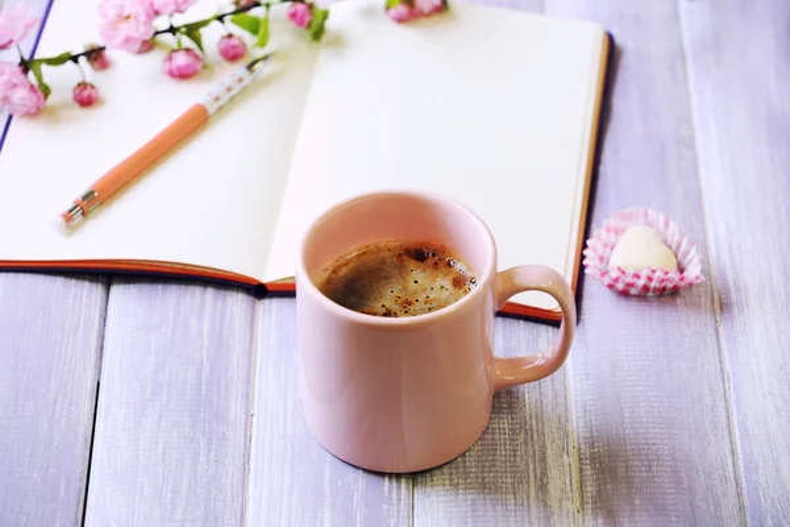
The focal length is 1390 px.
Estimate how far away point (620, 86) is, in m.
0.759
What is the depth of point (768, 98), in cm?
75.1
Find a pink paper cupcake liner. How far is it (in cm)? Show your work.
Location: (643, 276)
Endpoints: (586, 248), (701, 265)
Apparent size = √((701 - 586)² + (265 - 248)²) = 116 px
Physical size ≈ 5.5 cm
Distance from the camera = focal length × physical size / apparent size = 1390 × 5.5 / 116 = 65.9 cm
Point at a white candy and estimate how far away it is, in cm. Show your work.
Location: (641, 250)
Endpoints: (615, 248), (674, 256)
Apparent size = √((674 - 615)² + (256 - 248)²) = 60 px
Physical size ≈ 2.8 cm
Distance from the camera = focal length × physical size / apparent size = 1390 × 2.8 / 60 = 64.9 cm
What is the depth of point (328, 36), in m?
0.774
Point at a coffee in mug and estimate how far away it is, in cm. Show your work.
Location: (396, 278)
Endpoints: (317, 281), (474, 276)
Apparent size = √((474 - 317)² + (281 - 276)²) = 157 px
Physical size ≈ 6.5 cm
Distance from the camera = focal length × physical size / apparent size = 1390 × 6.5 / 157 = 57.5 cm
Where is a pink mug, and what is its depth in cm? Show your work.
Location: (411, 355)
Endpoints: (374, 471), (448, 199)
Apparent size = √((448 - 374)² + (471 - 199)²) = 282 px
Physical size ≈ 11.1 cm
Distance from the camera = focal length × physical size / apparent size = 1390 × 11.1 / 282 = 54.7 cm
